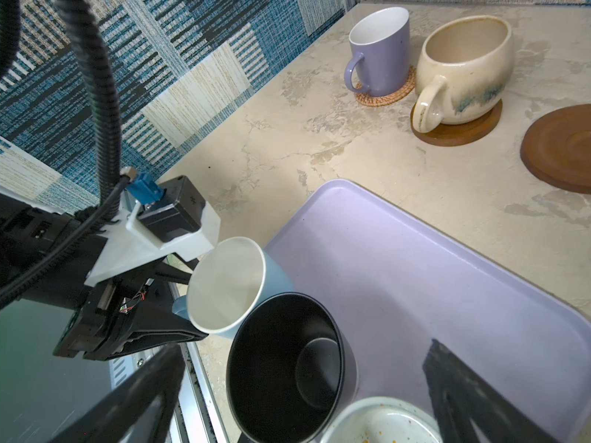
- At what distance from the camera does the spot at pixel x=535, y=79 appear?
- Depth: 12.6 inches.
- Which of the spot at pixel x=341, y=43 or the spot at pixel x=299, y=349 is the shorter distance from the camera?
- The spot at pixel x=299, y=349 is closest.
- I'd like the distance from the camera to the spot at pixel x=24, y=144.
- 20.0 inches or so.
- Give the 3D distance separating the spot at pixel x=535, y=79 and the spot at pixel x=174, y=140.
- Straight line: 27.9 inches.
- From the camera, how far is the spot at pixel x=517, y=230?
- Its depth is about 9.6 inches.
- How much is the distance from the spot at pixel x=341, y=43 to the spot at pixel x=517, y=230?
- Looks like 20.8 inches.
